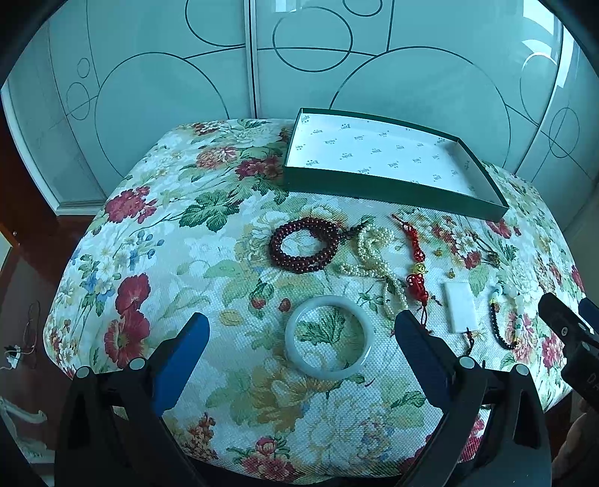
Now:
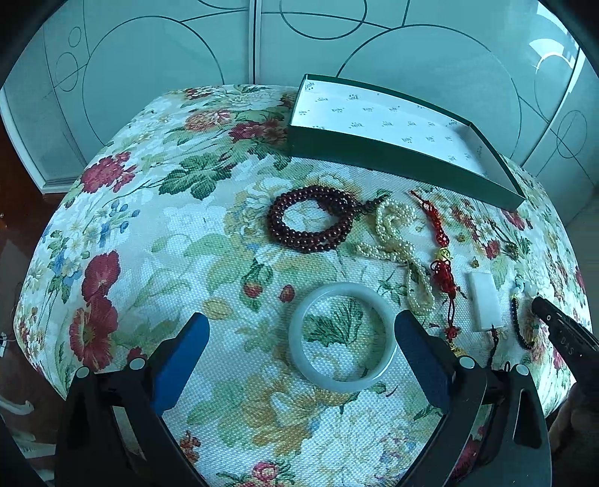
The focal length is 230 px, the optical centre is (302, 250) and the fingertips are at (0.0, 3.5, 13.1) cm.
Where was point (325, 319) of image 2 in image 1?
[314, 324]
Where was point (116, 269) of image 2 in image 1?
[146, 288]
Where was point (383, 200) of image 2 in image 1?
[364, 226]
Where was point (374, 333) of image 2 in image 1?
[354, 335]
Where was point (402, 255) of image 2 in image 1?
[379, 272]
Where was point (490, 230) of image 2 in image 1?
[472, 243]
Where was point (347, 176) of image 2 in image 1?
[336, 206]
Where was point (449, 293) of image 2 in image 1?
[422, 301]
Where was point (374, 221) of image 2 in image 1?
[356, 244]
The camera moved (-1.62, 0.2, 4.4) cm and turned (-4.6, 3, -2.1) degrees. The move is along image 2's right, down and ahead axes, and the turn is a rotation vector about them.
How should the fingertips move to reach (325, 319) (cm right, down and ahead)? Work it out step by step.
In image 1: (314, 324)
Lens distortion: small
With the camera's turn undone = (314, 324) rotated by (4.6, -3, 2.1) degrees = (299, 304)
Disparity in x = 299 - 325 = -26 px
Pixels from centre = 299 - 302 = -3 px
Depth = (focal length × move right - pixels from centre × move ahead) / disparity = (230 × (-1.62) - (-3) × 4.4) / (-26) = (-372.6 - (-13.2)) / (-26) = -359.4 / (-26) = 13.8 cm
Right of the camera ≈ 1.4 cm
Down from the camera ≈ 4.3 cm
From the fingertips = (right, down, depth) - fingertips = (1.4, 4.3, 13.8) - (0.0, 3.5, 13.1) = (1.4, 0.8, 0.7) cm
Between the fingers? yes
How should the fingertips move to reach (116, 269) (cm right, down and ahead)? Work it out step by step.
In image 1: (146, 288)
Lens distortion: too large to triangulate
Depth ≈ 14.2 cm
Right of the camera ≈ -15.2 cm
Down from the camera ≈ 1.5 cm
From the fingertips = (right, down, depth) - fingertips = (-15.2, 1.5, 14.2) - (0.0, 3.5, 13.1) = (-15.2, -2.0, 1.1) cm
Between the fingers? no
